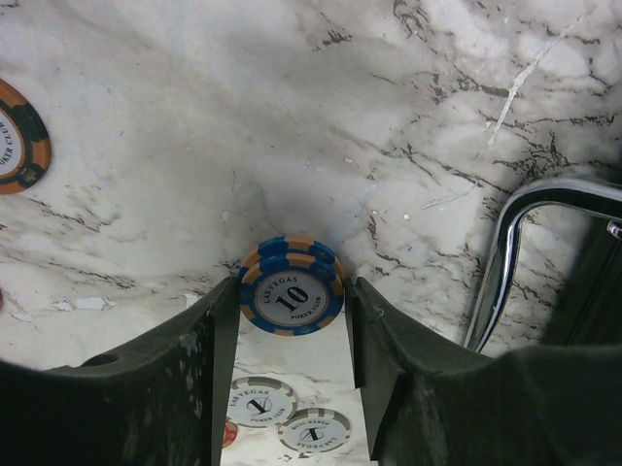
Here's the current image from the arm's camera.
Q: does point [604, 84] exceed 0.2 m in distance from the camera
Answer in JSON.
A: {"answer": false}
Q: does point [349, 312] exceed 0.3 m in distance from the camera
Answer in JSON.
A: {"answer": false}
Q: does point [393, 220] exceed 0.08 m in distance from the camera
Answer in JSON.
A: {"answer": true}
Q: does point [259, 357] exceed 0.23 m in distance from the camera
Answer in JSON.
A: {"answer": false}
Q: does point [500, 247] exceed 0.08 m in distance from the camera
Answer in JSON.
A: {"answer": true}
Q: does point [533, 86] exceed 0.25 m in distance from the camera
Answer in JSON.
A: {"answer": false}
